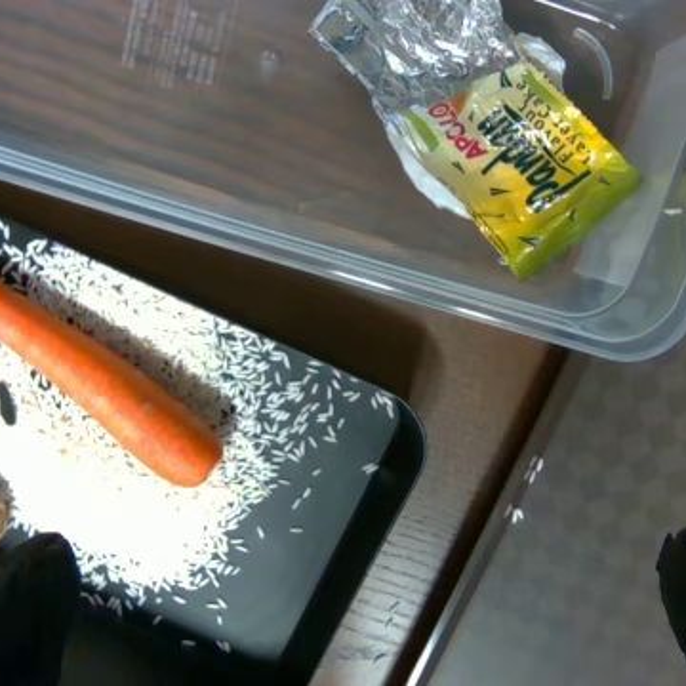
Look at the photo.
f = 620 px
From the hand's current position, the carrot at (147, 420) is to the left.
The forward distance from the fingertips along the tool axis to the carrot is 0.150 m.
